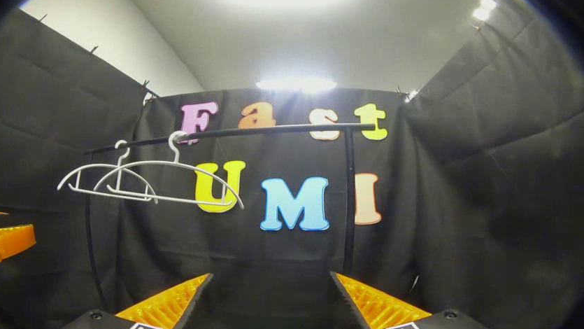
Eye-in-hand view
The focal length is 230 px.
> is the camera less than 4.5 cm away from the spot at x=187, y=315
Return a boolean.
False
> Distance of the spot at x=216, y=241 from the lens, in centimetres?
Around 98.4 cm.
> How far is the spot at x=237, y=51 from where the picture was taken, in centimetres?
Looks like 243.3 cm.
